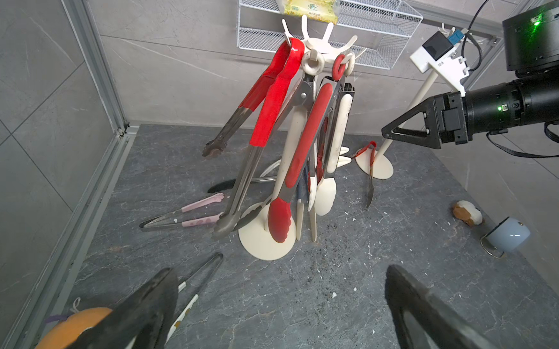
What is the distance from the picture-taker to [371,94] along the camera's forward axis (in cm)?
77.7

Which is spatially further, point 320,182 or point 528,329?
point 528,329

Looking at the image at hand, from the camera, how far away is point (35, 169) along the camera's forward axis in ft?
1.336

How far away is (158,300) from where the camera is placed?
0.279 ft

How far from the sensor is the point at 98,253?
427 mm

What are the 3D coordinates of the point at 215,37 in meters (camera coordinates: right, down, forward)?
(-0.173, -0.349, 0.560)

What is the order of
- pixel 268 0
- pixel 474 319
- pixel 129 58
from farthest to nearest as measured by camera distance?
pixel 129 58, pixel 474 319, pixel 268 0

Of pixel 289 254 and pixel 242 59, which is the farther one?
pixel 242 59

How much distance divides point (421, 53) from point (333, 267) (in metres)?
0.421

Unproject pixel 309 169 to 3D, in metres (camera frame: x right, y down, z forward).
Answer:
(0.048, -0.008, 0.336)

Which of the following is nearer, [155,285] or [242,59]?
[155,285]

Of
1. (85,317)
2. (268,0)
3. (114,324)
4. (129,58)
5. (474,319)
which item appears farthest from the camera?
(129,58)

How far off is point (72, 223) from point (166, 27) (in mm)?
492

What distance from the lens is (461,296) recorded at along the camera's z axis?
0.511m

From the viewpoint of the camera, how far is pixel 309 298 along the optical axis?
1.470 feet

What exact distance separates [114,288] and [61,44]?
0.489 metres

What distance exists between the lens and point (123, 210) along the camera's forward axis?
0.488 meters

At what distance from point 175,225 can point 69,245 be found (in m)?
0.213

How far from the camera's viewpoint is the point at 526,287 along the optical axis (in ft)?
1.829

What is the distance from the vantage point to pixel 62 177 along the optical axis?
1.558ft

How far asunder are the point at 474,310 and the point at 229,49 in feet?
2.798

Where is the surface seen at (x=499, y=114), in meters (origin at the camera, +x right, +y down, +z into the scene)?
(0.284, -0.073, 0.268)

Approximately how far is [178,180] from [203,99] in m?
0.268
